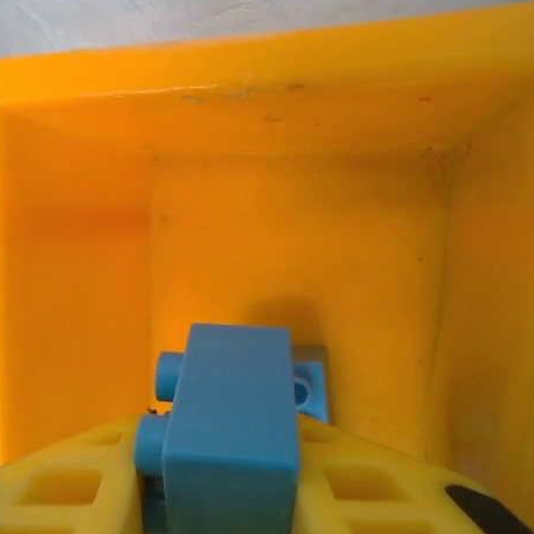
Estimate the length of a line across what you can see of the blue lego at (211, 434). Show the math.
Physical size ≈ 2.5 cm
Endpoints: (137, 434), (297, 434)
Size in the image = 297 − 137 = 160 px
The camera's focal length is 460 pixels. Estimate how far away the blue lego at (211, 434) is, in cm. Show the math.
Distance from the camera = focal length × physical size / size in the image = 460 × 2.5 / 160 = 7.2 cm
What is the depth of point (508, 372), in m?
0.078
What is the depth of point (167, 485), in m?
0.067
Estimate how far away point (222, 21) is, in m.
0.157
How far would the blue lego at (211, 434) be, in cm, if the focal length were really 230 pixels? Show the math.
Distance from the camera = focal length × physical size / size in the image = 230 × 2.5 / 160 = 3.6 cm
